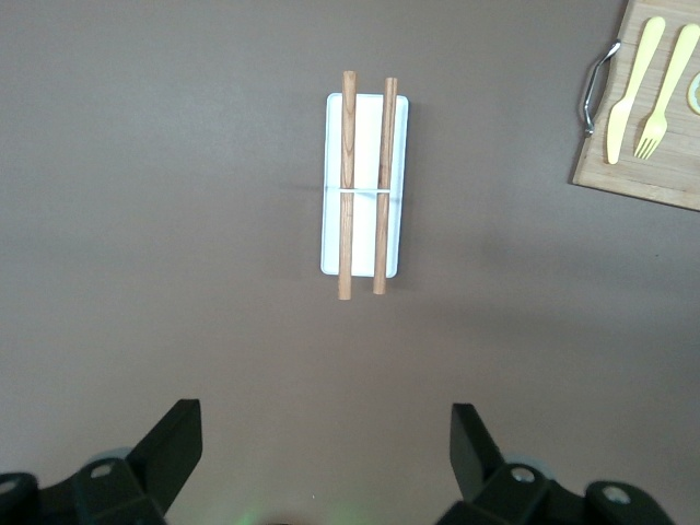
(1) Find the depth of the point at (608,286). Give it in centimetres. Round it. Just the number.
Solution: 59
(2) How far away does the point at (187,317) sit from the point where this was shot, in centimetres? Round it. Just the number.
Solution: 62
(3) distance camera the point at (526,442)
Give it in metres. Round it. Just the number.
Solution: 0.65
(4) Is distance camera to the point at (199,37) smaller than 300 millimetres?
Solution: No.
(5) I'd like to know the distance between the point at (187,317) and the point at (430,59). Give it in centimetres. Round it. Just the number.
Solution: 49
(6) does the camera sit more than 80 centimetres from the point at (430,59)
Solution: No.
